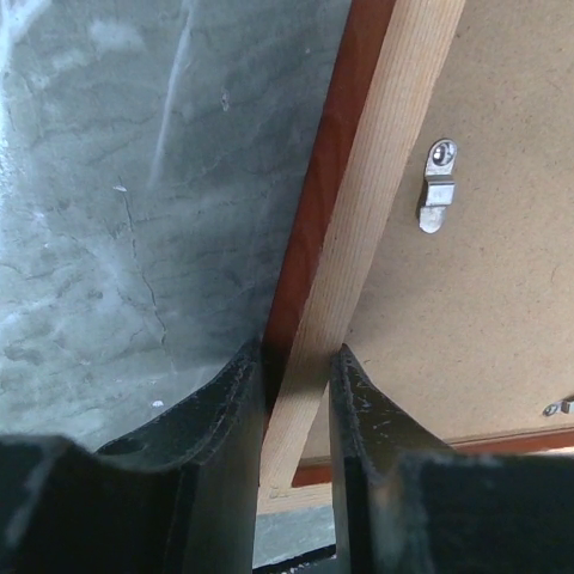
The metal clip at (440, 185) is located 6.0 cm from the end effector's fingertips.
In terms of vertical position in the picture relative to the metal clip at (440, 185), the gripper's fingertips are further down.
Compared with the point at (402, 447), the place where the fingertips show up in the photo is higher.
